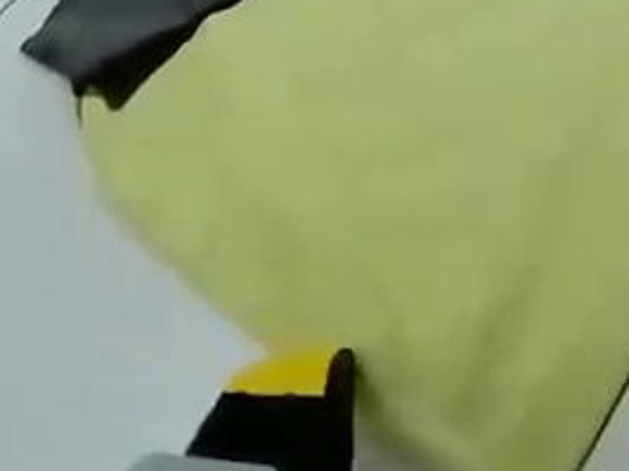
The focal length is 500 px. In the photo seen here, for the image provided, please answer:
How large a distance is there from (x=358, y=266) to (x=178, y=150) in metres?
0.092

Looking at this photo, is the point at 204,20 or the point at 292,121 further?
the point at 204,20

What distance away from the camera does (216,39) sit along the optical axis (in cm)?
22.7

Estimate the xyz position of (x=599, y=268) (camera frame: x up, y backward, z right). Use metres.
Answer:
(-0.012, -0.126, 0.080)

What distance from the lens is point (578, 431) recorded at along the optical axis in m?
0.109

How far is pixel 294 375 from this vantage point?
4.30 inches

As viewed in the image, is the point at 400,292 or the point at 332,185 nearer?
the point at 400,292

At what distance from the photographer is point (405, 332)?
13.6 cm

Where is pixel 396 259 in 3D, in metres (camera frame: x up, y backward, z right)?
(-0.007, -0.148, 0.024)

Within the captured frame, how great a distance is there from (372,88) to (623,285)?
0.114 m

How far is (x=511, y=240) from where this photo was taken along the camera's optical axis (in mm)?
139

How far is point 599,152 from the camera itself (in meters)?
0.143

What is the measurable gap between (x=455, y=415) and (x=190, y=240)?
0.104 m

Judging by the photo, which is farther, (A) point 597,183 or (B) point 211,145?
(B) point 211,145

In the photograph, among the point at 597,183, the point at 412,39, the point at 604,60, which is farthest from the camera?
the point at 412,39

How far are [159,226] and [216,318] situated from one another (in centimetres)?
4.5

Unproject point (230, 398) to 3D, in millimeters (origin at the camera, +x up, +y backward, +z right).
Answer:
(-34, -103, -20)

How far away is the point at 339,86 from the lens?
0.188 metres

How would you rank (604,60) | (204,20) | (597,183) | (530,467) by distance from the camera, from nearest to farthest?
1. (530,467)
2. (597,183)
3. (604,60)
4. (204,20)

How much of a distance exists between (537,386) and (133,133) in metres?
0.184

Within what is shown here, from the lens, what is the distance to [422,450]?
121mm

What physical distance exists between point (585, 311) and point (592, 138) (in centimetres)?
6.3

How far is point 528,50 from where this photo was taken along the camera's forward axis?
0.564 feet
